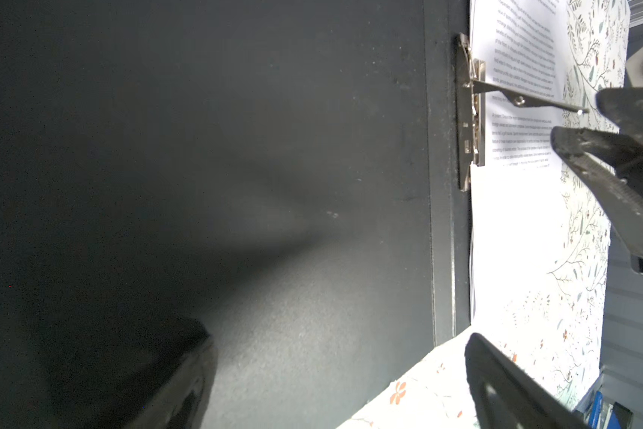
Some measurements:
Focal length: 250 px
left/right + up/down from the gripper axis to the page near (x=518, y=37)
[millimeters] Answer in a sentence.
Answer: To line the gripper up with the page near (x=518, y=37) in its own frame, it should move 169 mm right and 112 mm up.
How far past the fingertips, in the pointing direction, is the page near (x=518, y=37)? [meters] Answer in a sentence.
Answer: To be level with the page near (x=518, y=37), the gripper must still advance 0.210 m.
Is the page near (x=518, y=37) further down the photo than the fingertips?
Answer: No.
